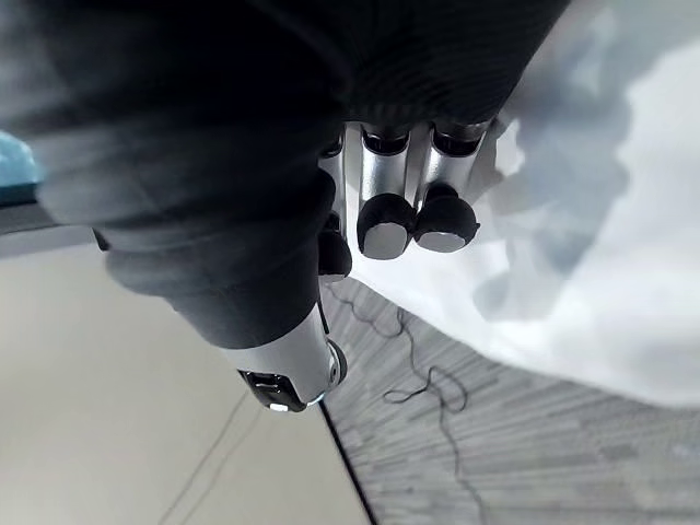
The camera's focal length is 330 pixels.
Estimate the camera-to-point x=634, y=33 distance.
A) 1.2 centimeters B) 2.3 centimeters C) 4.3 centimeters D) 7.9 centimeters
D) 7.9 centimeters
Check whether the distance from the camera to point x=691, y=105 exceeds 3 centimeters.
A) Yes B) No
A) Yes
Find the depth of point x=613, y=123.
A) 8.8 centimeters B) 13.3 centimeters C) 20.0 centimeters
A) 8.8 centimeters
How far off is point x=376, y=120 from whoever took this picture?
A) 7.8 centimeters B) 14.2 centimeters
A) 7.8 centimeters
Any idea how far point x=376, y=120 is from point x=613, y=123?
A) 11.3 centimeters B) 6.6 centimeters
B) 6.6 centimeters
